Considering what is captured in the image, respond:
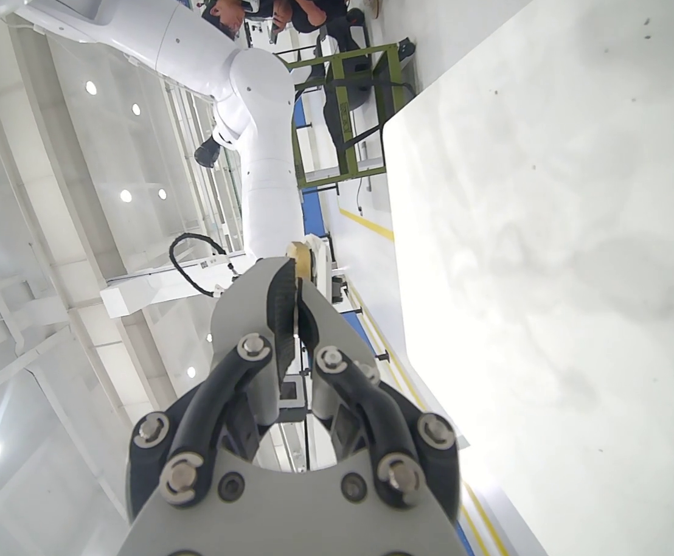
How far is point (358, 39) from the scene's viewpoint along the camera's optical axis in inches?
88.36

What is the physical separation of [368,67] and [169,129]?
169.45 inches

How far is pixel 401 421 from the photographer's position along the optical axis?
0.07m

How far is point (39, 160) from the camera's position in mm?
2704

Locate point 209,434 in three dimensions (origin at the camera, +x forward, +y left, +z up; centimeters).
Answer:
(6.4, 3.0, -3.7)

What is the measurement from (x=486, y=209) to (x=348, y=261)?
4.84 metres

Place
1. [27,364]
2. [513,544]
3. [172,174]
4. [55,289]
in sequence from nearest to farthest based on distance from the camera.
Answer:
[513,544]
[27,364]
[55,289]
[172,174]

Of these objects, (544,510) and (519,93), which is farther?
(544,510)

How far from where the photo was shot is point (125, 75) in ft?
13.35

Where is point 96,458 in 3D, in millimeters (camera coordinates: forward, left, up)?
(2901, 2789, -2119)

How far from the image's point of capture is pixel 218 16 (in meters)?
1.67

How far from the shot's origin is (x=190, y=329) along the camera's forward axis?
4.95 metres

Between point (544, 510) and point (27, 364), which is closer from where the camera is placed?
point (544, 510)

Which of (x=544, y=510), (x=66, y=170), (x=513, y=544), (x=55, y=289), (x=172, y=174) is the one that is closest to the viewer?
(x=544, y=510)

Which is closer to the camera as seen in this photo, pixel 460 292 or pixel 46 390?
pixel 460 292

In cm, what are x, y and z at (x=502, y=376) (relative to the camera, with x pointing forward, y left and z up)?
(40.1, -21.8, -13.0)

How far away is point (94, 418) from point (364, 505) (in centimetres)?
441.5

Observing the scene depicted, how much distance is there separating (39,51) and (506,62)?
5288 mm

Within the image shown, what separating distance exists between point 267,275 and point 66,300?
4426mm

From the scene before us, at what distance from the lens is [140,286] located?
11.369ft

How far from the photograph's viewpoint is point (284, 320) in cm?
10.8

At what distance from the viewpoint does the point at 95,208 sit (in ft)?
11.46

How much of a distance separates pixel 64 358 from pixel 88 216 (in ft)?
6.05
